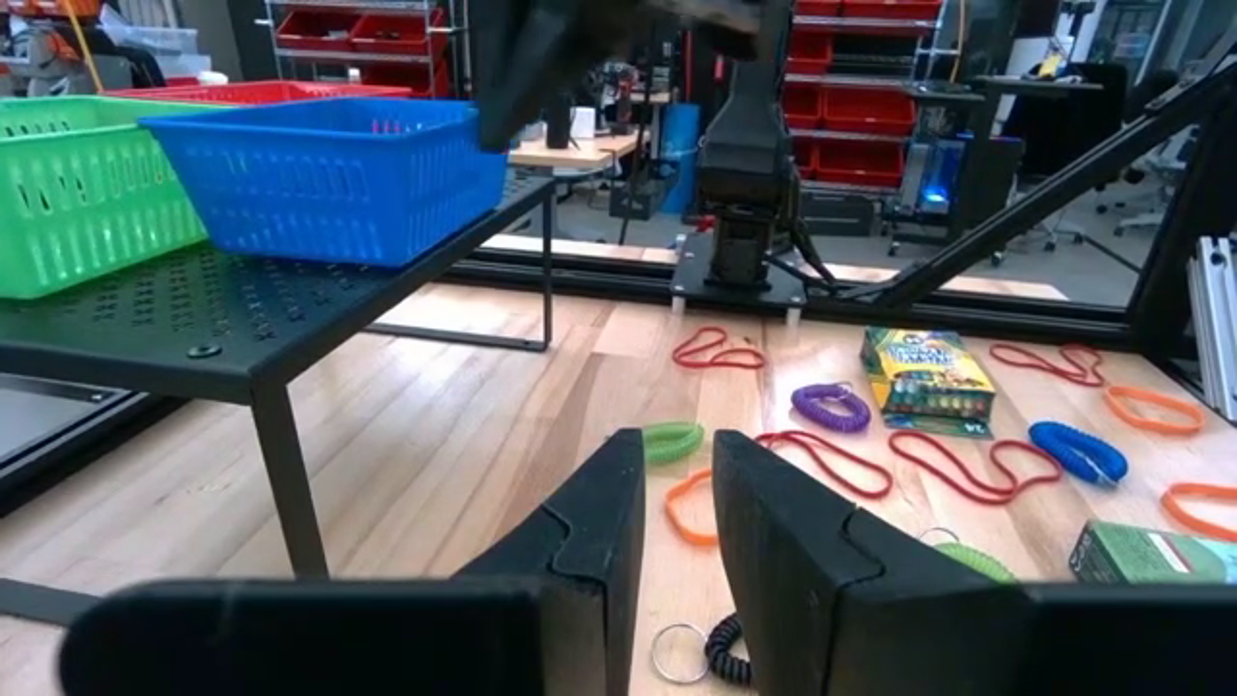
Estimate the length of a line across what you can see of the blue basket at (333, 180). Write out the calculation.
True size ≈ 15.0 cm
Edge pixels: (182, 182), (503, 182)
Apparent size = 503 - 182 = 321 px
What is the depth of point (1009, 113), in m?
3.445
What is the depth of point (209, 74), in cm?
220.5
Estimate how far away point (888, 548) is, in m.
0.064
